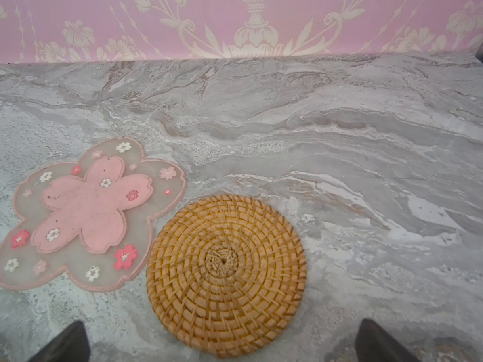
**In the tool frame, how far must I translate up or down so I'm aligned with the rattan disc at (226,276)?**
4.6 cm down.

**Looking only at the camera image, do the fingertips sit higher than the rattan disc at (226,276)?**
No.

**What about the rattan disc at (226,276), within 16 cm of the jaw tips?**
Yes.

